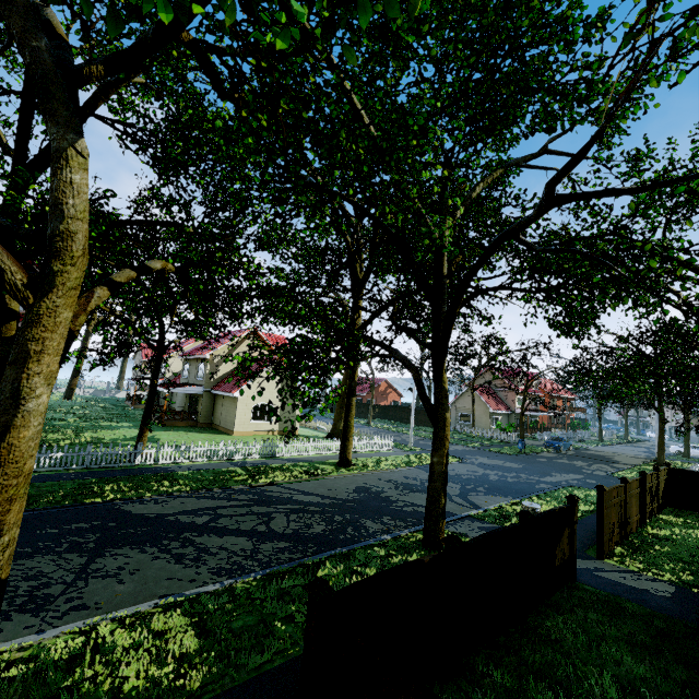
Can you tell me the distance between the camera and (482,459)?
2838cm

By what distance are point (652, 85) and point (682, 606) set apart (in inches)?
443

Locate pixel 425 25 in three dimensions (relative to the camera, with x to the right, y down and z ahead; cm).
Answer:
(132, -562, 607)

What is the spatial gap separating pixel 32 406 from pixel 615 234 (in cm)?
964

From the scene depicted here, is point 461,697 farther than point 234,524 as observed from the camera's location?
No

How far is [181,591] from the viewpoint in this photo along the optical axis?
7.78m

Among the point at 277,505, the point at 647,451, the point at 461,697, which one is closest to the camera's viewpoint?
the point at 461,697

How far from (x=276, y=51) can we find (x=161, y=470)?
18.3 m

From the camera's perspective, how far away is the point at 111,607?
704 centimetres

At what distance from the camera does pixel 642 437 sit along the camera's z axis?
72.6 metres

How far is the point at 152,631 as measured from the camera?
630 cm

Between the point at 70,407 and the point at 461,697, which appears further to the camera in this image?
the point at 70,407

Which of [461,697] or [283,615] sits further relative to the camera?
[283,615]

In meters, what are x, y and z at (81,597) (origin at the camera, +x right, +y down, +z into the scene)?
(-5.54, 5.14, 7.23)

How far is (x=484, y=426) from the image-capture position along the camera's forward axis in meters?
46.8

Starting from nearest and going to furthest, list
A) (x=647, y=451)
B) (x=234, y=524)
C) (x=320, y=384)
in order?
(x=320, y=384) < (x=234, y=524) < (x=647, y=451)

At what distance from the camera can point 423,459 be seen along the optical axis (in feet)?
84.4

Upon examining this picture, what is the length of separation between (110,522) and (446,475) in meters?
10.6

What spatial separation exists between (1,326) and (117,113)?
10802 millimetres

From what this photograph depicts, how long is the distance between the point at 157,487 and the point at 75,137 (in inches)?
532

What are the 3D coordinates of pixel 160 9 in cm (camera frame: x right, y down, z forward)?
(-126, -226, 232)

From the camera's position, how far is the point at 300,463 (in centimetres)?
2064

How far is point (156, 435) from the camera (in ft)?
81.6
